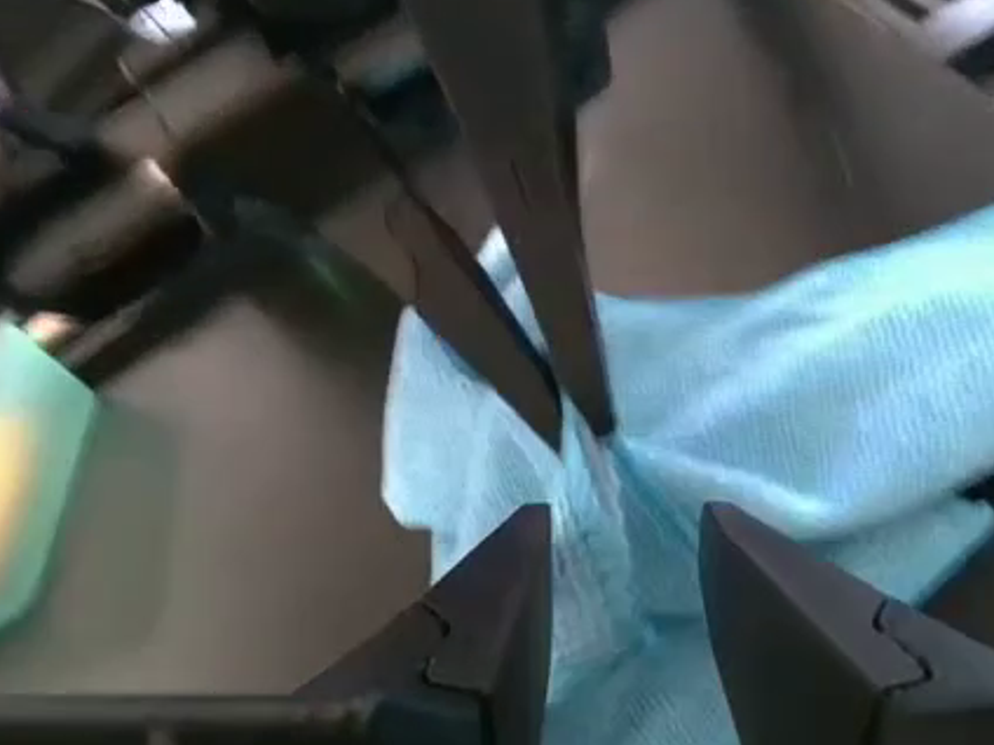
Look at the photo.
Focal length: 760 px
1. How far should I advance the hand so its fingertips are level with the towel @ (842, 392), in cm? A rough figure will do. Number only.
9
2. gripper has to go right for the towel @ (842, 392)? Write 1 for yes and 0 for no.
1
